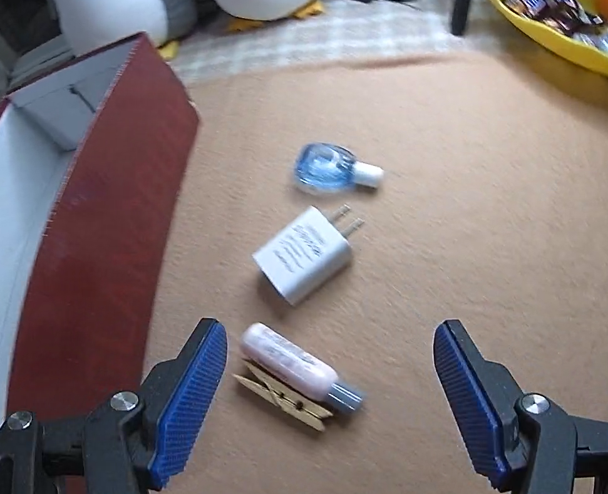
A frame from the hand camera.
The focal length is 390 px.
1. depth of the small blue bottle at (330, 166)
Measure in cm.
24.7 cm
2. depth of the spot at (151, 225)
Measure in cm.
25.2 cm
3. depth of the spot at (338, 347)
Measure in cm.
21.1 cm
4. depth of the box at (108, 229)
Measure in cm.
21.0 cm
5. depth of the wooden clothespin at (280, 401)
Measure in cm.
19.5 cm
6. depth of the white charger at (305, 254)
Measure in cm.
21.5 cm
